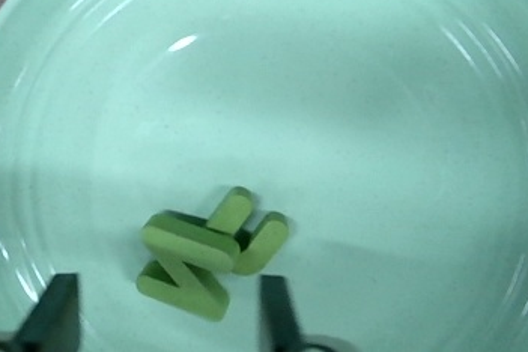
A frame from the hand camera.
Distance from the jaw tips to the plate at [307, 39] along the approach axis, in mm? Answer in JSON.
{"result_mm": 23}
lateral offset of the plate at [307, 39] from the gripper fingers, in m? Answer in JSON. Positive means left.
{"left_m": -0.042}
